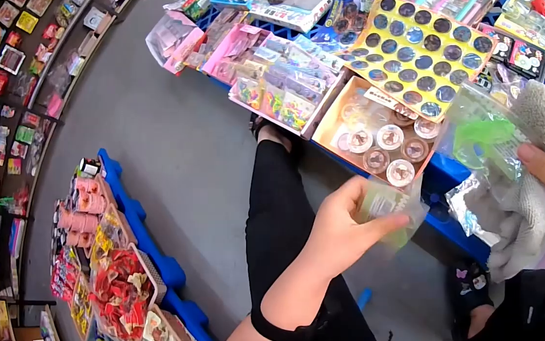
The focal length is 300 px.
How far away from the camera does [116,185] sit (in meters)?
1.30

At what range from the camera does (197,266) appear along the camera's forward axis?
3.553 feet

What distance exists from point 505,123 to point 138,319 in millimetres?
1008

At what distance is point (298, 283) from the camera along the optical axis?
0.968 feet

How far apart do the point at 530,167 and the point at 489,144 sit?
0.138ft

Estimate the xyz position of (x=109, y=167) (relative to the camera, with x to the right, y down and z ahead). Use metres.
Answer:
(-0.848, -0.044, 1.386)

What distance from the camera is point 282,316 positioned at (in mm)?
304

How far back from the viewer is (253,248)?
624mm

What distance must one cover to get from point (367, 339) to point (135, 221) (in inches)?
41.12

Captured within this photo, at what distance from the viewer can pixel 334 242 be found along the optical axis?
0.29 m

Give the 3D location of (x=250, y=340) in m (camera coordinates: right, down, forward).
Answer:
(-0.038, 0.206, 0.332)

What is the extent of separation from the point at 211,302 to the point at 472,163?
1.00 meters

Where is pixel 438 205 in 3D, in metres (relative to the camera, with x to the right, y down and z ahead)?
(0.436, 0.087, 0.702)

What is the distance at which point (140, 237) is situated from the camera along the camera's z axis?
1.11 m

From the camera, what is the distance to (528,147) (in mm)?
168

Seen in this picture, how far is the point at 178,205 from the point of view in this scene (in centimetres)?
121.6
